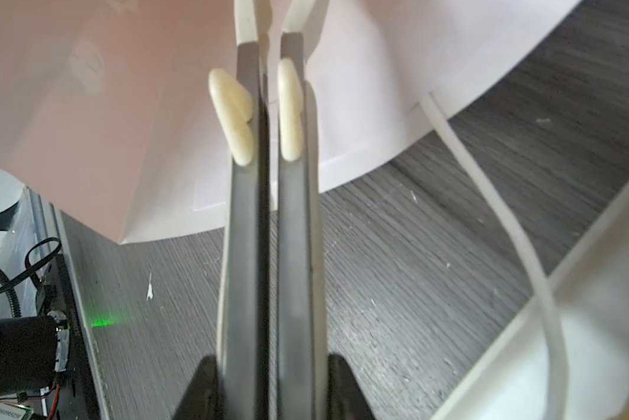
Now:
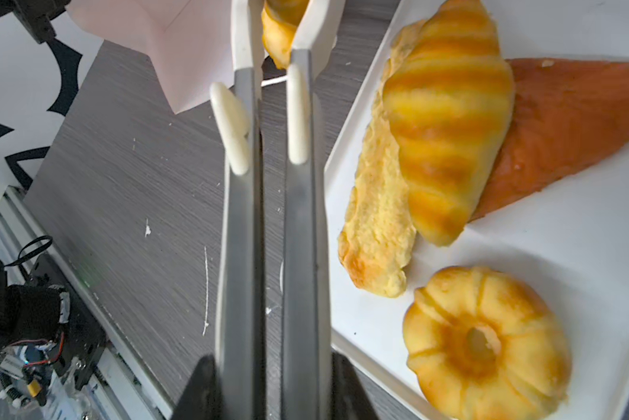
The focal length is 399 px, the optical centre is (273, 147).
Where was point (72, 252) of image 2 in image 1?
[81, 267]
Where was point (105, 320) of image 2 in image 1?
[100, 392]
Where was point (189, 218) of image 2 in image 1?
[196, 308]
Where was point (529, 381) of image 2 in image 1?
out of view
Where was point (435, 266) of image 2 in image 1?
out of view
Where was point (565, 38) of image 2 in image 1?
out of view
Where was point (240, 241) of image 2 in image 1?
moved
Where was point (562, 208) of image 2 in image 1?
out of view
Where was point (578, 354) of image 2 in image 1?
out of view
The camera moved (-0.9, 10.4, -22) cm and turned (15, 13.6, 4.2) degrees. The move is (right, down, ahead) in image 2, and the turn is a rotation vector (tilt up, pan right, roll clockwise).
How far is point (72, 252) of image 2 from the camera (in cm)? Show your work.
Same point in image 1: (81, 267)
Lens distortion: small, but non-square pixels can throw off triangulation
Depth by eye ≈ 54.0 cm
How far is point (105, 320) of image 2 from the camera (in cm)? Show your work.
Same point in image 1: (100, 392)
Lens distortion: small, but non-square pixels can throw off triangulation
Depth by eye ≈ 46.1 cm
